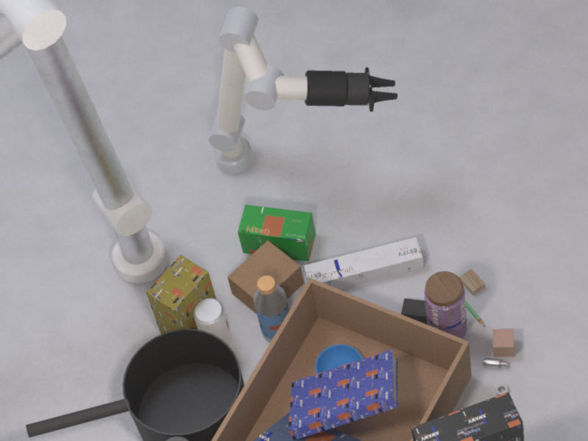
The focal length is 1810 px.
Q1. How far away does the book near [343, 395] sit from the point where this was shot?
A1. 2.94m

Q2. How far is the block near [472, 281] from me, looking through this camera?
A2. 3.17m

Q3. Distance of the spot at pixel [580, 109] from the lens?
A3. 3.36m

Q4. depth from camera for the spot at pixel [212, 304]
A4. 3.06m

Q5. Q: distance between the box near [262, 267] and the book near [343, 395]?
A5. 0.34m

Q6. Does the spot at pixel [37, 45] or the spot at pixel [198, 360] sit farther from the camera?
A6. the spot at pixel [198, 360]

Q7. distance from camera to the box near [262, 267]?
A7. 3.18m

